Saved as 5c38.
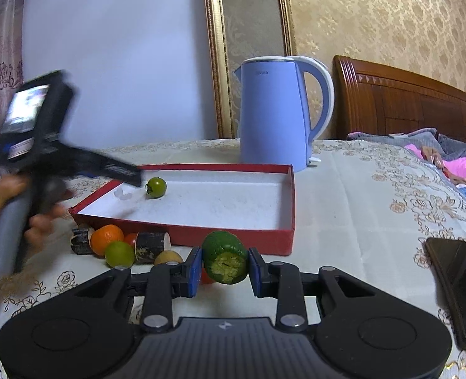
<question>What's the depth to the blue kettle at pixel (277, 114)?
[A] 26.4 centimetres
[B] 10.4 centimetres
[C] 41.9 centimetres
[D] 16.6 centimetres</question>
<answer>C</answer>
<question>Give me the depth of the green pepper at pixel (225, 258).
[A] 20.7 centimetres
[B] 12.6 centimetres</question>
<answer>B</answer>
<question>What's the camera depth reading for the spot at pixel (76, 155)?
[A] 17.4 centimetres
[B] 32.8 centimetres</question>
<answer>A</answer>
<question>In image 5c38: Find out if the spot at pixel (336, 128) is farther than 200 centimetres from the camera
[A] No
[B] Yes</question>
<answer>A</answer>
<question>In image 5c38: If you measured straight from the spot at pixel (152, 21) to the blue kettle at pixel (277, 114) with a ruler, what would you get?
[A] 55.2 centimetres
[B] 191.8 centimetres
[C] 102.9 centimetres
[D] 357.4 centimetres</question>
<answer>C</answer>
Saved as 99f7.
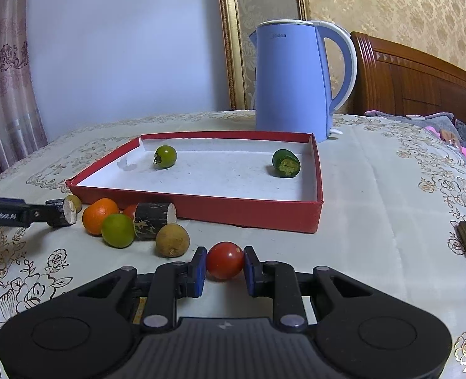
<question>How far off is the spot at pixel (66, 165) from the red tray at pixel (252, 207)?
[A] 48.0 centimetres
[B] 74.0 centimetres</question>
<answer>A</answer>
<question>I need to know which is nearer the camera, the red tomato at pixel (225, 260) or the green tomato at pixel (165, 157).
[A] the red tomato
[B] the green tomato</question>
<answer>A</answer>
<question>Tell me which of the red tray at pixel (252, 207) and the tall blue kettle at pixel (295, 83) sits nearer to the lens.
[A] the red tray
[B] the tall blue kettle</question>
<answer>A</answer>
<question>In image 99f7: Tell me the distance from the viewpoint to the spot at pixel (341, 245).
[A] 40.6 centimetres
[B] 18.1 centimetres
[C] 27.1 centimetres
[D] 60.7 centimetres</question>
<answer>B</answer>
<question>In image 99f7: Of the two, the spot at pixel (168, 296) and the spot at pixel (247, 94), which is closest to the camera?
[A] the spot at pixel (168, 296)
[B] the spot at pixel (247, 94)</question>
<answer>A</answer>
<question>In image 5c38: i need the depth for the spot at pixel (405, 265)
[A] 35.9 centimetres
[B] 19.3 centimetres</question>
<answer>B</answer>
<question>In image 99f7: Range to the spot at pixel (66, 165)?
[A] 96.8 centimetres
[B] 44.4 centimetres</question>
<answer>B</answer>
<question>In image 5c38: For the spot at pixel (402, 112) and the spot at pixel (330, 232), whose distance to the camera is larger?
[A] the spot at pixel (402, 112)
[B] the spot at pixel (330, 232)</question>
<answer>A</answer>
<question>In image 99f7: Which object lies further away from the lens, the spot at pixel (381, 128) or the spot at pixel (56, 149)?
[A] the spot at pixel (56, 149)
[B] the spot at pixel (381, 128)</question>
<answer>A</answer>
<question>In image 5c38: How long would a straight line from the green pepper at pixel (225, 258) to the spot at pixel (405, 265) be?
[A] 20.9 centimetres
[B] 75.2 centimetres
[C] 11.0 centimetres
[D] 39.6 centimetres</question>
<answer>A</answer>
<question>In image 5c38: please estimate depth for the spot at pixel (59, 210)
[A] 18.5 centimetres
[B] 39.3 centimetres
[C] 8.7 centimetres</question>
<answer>A</answer>
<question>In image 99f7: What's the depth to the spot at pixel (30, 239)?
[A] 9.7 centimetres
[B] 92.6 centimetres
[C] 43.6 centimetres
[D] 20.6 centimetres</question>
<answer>D</answer>
